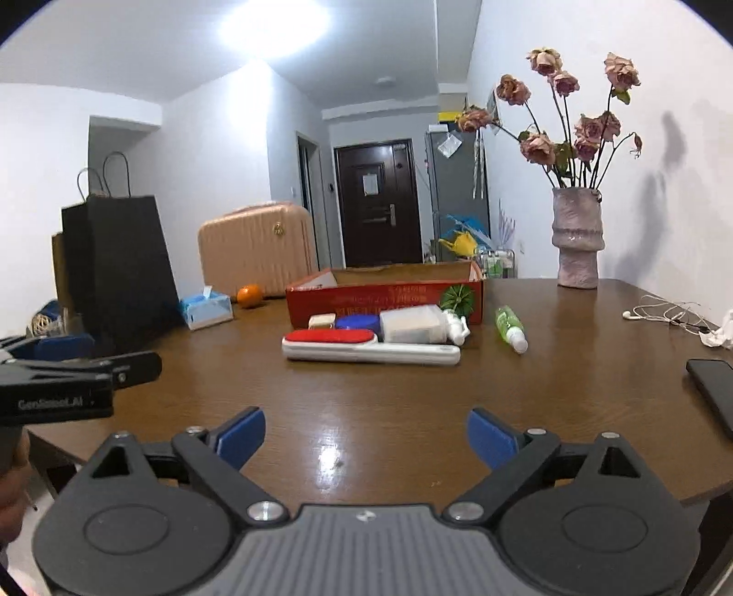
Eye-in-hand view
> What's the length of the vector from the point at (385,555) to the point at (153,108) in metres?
4.34 meters
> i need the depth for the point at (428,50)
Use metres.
2.60 meters
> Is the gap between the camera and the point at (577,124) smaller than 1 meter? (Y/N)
Y
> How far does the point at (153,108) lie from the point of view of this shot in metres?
2.65 meters
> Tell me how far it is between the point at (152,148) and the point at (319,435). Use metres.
4.15 meters
